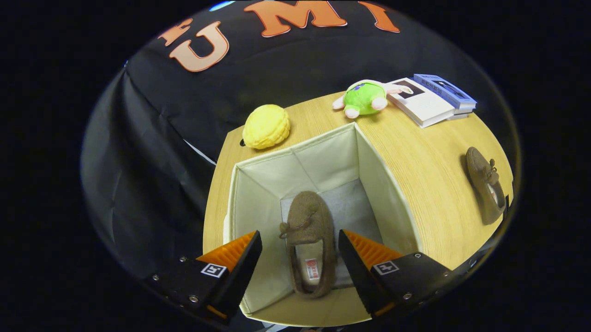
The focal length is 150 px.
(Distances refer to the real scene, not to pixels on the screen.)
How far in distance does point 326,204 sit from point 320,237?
0.080m

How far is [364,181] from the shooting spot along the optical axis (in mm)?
275

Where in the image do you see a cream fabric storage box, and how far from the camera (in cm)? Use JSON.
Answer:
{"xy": [390, 193], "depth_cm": 14.5}

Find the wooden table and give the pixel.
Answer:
[429,157]

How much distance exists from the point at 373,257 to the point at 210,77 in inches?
32.29

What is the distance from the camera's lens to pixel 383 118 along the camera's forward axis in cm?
39.0

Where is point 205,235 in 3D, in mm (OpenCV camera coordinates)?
(-299, 232, 375)

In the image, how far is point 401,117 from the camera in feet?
1.210

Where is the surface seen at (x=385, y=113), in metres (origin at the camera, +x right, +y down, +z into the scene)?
(0.277, -0.219, 0.398)

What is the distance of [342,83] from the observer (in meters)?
0.562

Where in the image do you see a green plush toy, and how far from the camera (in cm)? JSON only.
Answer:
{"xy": [365, 98], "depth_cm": 33.0}

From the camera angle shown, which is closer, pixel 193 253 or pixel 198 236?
pixel 193 253

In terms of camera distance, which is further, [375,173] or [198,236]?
[198,236]

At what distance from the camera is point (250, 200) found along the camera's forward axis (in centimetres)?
23.2

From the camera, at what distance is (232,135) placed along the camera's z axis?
0.642 meters

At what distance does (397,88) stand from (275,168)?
42.2cm

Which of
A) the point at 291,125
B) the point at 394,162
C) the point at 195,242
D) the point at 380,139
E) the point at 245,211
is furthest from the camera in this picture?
the point at 195,242

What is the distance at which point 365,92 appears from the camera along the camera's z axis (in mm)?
322

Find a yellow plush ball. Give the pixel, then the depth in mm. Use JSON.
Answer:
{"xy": [267, 126], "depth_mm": 402}

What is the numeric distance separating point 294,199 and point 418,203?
27.0 cm

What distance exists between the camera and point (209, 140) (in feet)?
2.615
